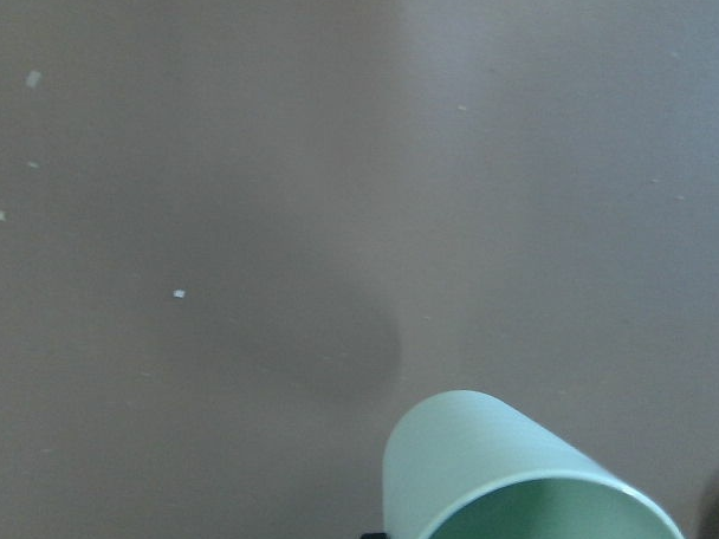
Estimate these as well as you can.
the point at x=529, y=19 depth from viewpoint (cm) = 27
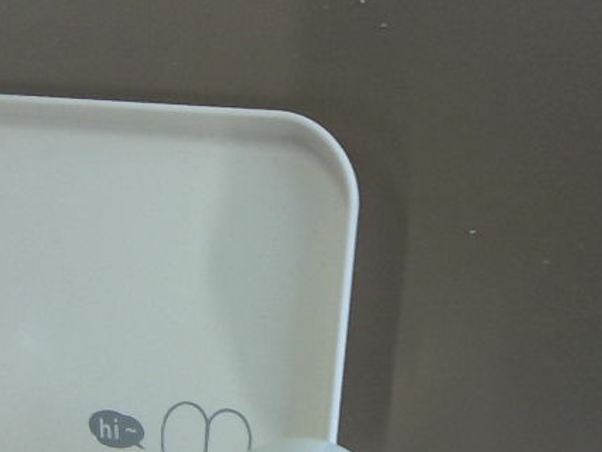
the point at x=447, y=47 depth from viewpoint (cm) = 24
